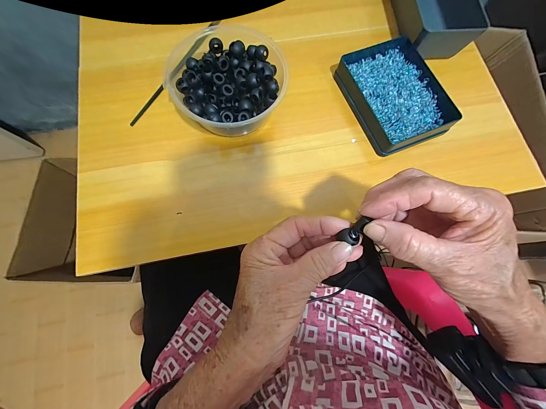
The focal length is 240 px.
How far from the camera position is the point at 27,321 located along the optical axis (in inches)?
28.68

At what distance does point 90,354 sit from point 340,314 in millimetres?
801

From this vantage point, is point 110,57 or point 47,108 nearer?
point 110,57

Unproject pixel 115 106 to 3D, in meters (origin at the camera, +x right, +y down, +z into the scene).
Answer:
(-0.218, -0.136, 0.328)

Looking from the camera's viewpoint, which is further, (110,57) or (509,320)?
(110,57)

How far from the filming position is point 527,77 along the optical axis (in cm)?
58.6

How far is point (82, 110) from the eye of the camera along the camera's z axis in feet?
1.07

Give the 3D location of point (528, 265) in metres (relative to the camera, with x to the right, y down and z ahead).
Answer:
(0.837, 0.199, 0.779)

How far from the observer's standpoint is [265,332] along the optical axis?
0.16 metres

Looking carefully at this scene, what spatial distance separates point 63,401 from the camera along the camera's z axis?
2.146 ft

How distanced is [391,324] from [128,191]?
1.245ft

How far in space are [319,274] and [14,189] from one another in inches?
49.41

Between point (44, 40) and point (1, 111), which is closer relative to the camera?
point (44, 40)

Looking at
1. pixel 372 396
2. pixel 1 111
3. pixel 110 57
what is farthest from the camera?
pixel 1 111

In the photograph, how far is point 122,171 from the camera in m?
0.30

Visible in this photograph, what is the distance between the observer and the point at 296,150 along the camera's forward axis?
1.046 ft

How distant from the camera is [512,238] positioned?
0.501 feet

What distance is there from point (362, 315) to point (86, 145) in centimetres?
42.8

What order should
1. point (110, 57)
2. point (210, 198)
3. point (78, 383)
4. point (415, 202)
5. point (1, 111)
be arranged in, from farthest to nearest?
point (1, 111) > point (78, 383) > point (110, 57) > point (210, 198) > point (415, 202)

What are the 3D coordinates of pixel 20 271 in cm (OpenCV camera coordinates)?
(-57.8, 15.4, 54.4)

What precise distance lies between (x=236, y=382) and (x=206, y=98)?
304 millimetres

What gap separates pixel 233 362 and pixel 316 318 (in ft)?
0.55

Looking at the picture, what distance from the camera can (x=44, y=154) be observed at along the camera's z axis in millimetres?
895
